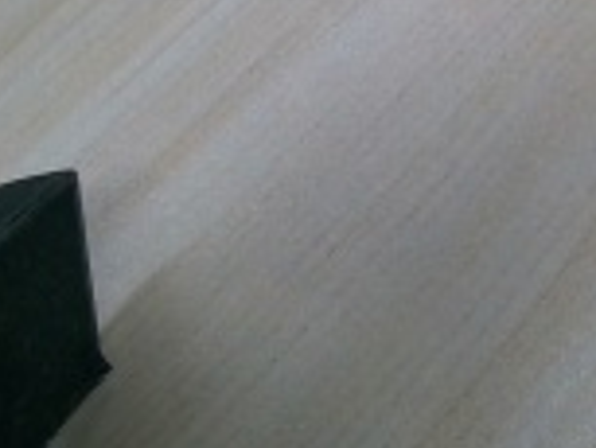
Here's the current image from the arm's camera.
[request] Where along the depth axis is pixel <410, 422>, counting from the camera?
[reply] Approximately 96 mm.
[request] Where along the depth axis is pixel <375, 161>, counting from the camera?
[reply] Approximately 108 mm.
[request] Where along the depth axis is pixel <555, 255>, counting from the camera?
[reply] Approximately 100 mm.
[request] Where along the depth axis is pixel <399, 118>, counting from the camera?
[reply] Approximately 110 mm.
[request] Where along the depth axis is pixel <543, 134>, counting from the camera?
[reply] Approximately 106 mm.
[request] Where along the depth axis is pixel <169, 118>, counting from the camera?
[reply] Approximately 115 mm.
